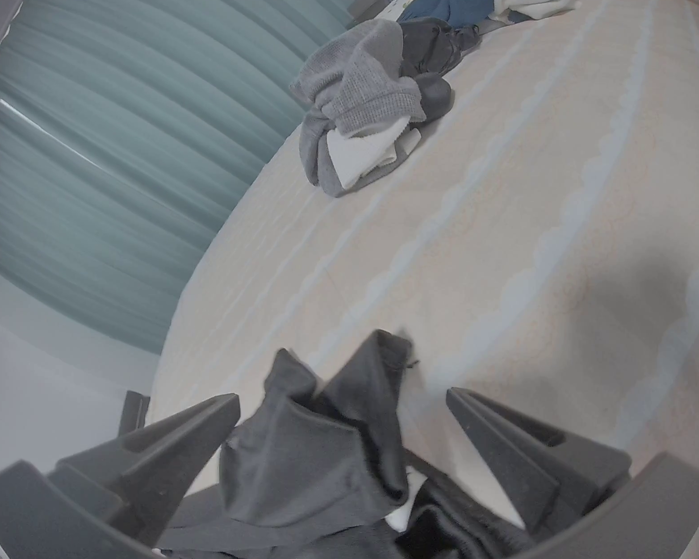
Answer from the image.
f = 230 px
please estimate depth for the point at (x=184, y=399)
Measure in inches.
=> 16in.
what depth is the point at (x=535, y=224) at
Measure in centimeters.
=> 11cm.
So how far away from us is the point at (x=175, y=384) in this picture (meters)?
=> 0.52m.
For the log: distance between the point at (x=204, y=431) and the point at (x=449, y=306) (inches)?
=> 5in.
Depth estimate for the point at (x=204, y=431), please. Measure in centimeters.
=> 6cm.
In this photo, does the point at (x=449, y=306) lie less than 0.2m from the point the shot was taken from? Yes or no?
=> Yes.
